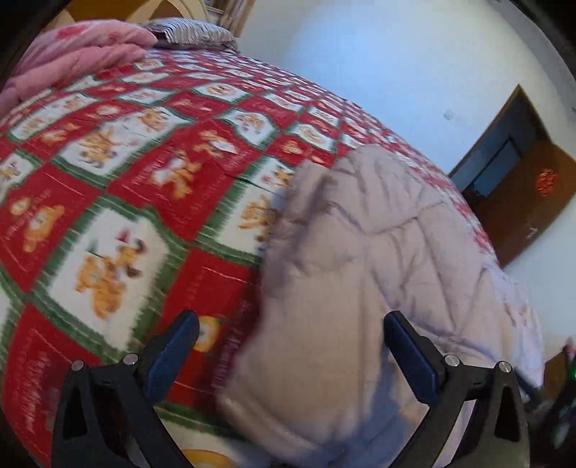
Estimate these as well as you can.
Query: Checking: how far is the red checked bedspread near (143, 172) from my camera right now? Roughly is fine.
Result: Its depth is about 14 centimeters.
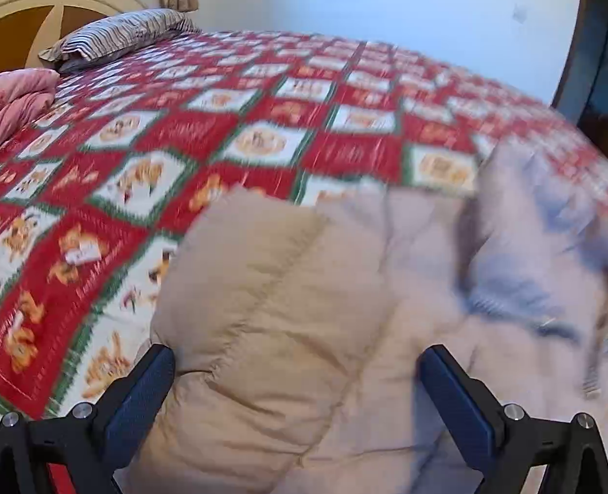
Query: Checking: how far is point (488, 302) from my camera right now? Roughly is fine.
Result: Its depth is about 14 centimeters.
